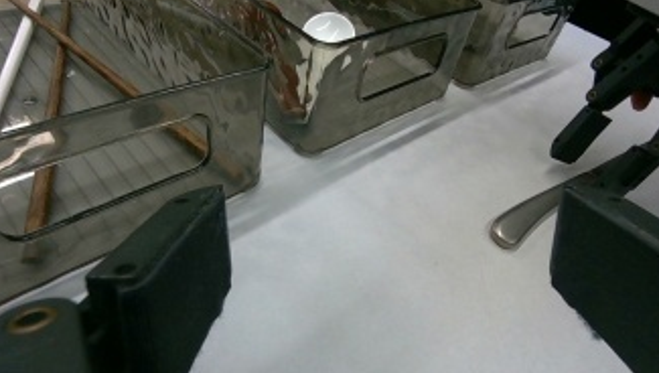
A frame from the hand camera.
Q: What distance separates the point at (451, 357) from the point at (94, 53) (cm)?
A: roughly 30.2 centimetres
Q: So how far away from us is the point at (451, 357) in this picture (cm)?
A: roughly 19.2 centimetres
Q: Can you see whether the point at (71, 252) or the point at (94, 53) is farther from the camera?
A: the point at (94, 53)
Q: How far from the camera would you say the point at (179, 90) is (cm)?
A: roughly 17.2 centimetres
